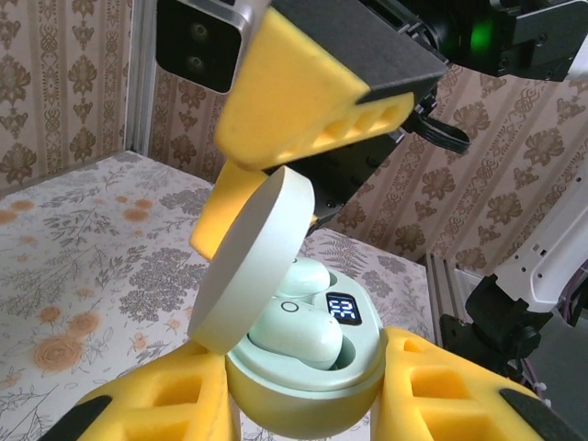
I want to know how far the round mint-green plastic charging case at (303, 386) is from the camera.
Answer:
67 mm
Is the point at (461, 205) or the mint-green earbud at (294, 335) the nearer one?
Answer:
The mint-green earbud at (294, 335)
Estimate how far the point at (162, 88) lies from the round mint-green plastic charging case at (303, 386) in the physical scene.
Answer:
861 mm
